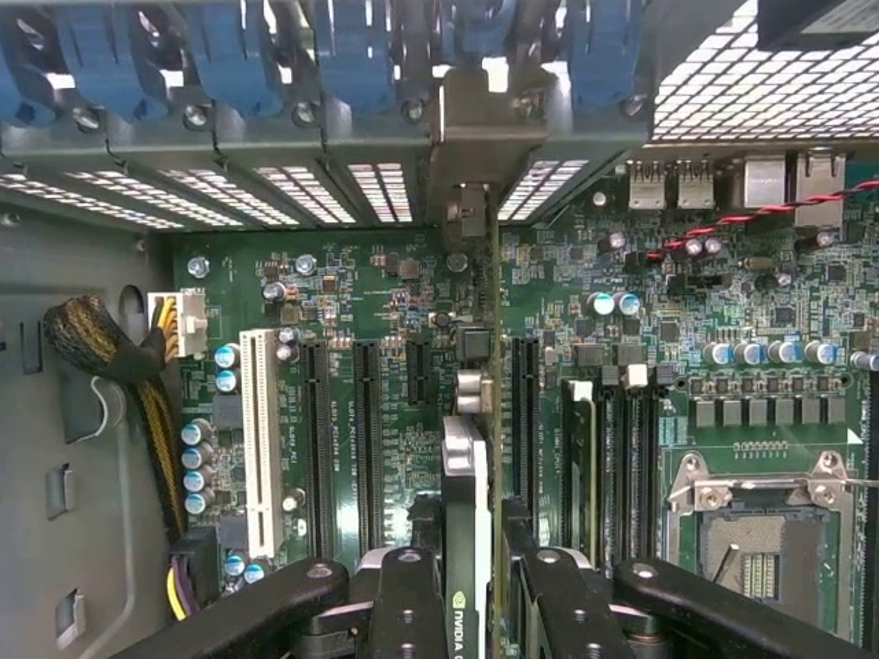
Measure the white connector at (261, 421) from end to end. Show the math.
True span ≈ 8.5 cm
Edge pixels: (257, 329), (267, 556)
Apparent span = sqrt((267 - 257)^2 + (556 - 329)^2) = 227 px
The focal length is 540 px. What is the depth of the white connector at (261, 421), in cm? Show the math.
Depth = focal length * true span / apparent span = 540 * 8.5 / 227 = 20.2 cm
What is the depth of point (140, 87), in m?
0.09
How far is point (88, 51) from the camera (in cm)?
8.5
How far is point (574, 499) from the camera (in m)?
0.21
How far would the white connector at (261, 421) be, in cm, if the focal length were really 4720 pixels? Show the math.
Depth = focal length * true span / apparent span = 4720 * 8.5 / 227 = 176.7 cm
